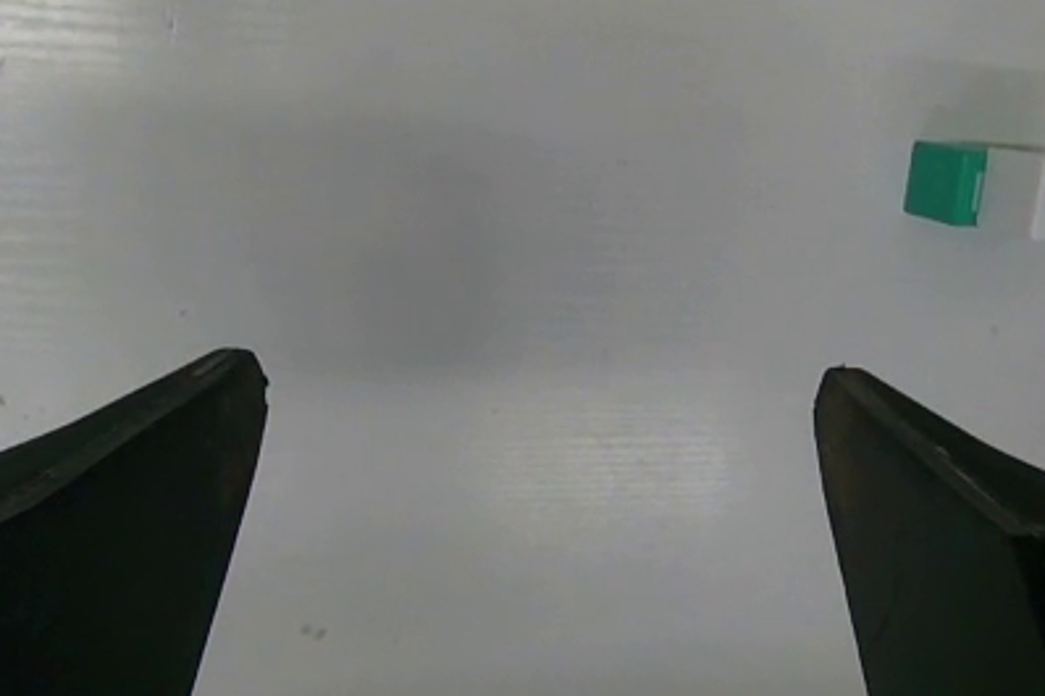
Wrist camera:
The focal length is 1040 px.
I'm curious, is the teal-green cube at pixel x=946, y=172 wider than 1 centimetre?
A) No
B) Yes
B)
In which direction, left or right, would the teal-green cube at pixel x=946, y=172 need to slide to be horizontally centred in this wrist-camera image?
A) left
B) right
A)
